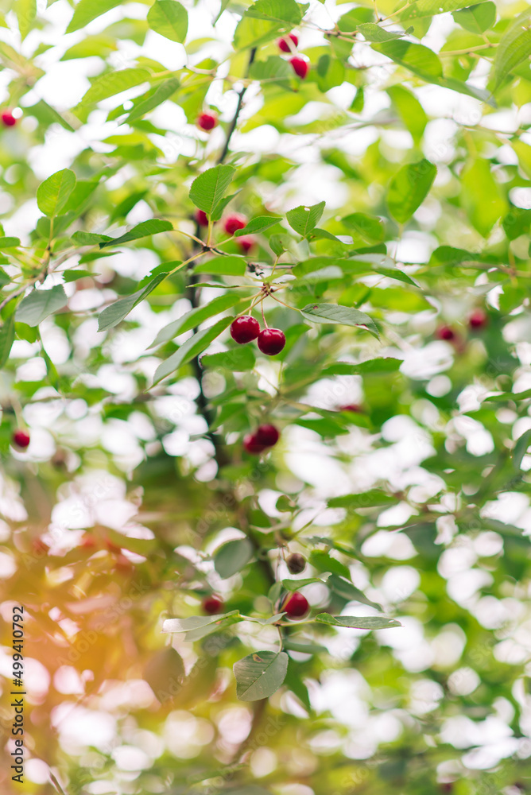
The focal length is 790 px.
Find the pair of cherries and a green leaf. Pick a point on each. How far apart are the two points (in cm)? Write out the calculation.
Pair of cherries: at (253, 332), depth: about 49.7 cm
Green leaf: at (195, 318), depth: about 43.5 cm
Gap in the image plane: about 3.2 cm
Depth gap = 49.7 - 43.5 = 6.2 cm
Distance = sqrt(gap in the image plane^2 + depth gap^2) = sqrt(3.2^2 + 6.2^2) = 7.0 cm
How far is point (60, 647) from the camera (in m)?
0.691
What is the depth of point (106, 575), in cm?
70.6
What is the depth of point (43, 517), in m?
0.735
